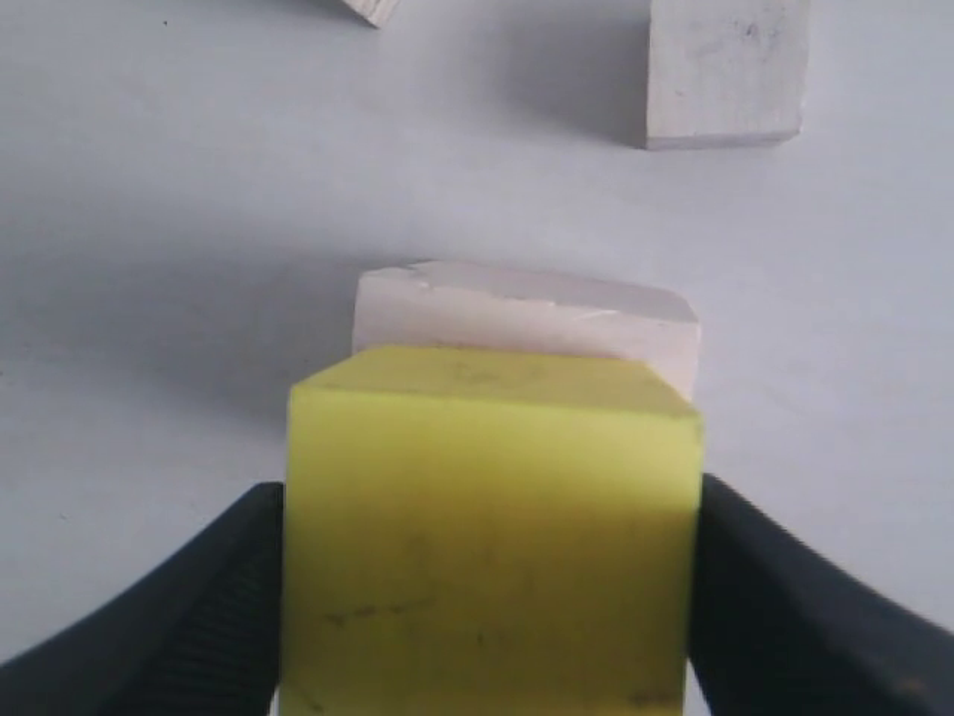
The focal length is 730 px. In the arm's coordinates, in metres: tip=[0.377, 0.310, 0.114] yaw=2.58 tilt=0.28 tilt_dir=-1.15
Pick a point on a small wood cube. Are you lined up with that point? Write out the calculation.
Small wood cube: at (729, 66)
Going straight down, the gripper lands at: (484, 536)
Gap right in the picture ≈ 0.041 m
Gap up in the picture ≈ 0.087 m
Picture right, in the arm's axes = (cos(yaw), sin(yaw)) = (cos(2.58), sin(2.58)) = (-0.846, 0.533)
Picture up, in the arm's axes = (-sin(yaw), cos(yaw)) = (-0.533, -0.846)
Move = gap right × picture right + gap up × picture up = 0.041 × (-0.846, 0.533) + 0.087 × (-0.533, -0.846) = (-0.081, -0.052) m
New position = tip + move = (0.377, 0.310) + (-0.081, -0.052) = (0.296, 0.258) m
Distance to move = √((-0.081)² + (-0.052)²) = 0.096 m
Lined up (within 0.02 m)? 0.096 ≥ 0.02, so no
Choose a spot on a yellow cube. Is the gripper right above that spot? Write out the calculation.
Yellow cube: at (492, 522)
Going straight down, the gripper lands at: (484, 536)
Gap right in the picture ≈ 0.004 m
Gap up in the picture ≈ 0.010 m
Picture right, in the arm's axes = (cos(yaw), sin(yaw)) = (cos(2.58), sin(2.58)) = (-0.846, 0.533)
Picture up, in the arm's axes = (-sin(yaw), cos(yaw)) = (-0.533, -0.846)
Move = gap right × picture right + gap up × picture up = 0.004 × (-0.846, 0.533) + 0.010 × (-0.533, -0.846) = (-0.009, -0.006) m
New position = tip + move = (0.377, 0.310) + (-0.009, -0.006) = (0.368, 0.304) m
Distance to move = √((-0.009)² + (-0.006)²) = 0.011 m
Lined up (within 0.02 m)? 0.011 < 0.02, so yes
